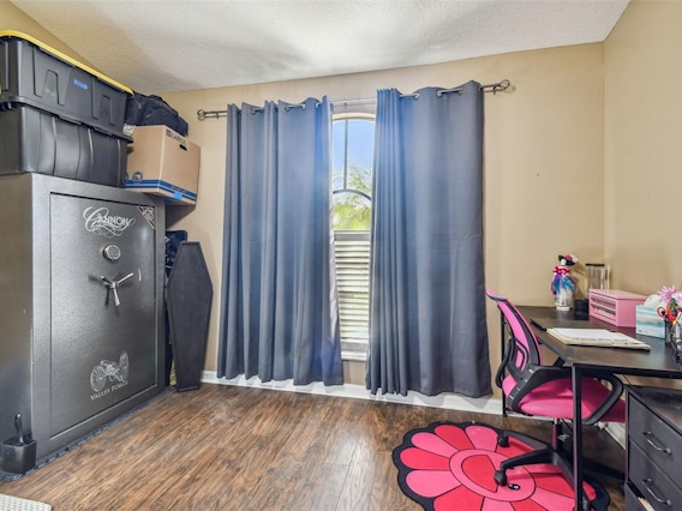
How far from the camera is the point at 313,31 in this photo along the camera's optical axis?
81.1 inches

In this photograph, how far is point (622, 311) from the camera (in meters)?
1.59

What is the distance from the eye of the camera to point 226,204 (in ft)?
8.50

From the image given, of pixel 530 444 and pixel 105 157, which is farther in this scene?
pixel 105 157

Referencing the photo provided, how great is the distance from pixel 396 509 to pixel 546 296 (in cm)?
165

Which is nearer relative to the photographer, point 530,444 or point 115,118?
point 530,444

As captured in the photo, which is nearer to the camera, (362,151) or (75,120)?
(75,120)

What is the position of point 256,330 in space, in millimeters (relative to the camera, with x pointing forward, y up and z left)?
(2564, -602, 680)

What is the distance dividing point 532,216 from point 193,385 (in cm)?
286

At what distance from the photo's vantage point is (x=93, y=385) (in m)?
1.94

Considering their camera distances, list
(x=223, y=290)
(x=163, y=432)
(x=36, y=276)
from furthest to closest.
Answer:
1. (x=223, y=290)
2. (x=163, y=432)
3. (x=36, y=276)

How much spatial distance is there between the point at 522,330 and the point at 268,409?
175 cm

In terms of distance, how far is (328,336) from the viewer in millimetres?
2410

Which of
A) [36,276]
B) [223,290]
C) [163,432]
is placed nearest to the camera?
[36,276]

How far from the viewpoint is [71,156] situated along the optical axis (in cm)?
183

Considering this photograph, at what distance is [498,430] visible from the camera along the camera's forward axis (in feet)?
6.59

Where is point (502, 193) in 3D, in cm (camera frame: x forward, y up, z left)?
(228, 44, -115)

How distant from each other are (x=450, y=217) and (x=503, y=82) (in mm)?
1020

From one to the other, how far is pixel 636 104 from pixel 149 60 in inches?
126

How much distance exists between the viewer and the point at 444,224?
2271 millimetres

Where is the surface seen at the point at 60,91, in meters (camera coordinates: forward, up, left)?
(1.76, 0.91, 1.55)

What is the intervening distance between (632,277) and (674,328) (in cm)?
75

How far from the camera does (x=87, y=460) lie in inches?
67.3
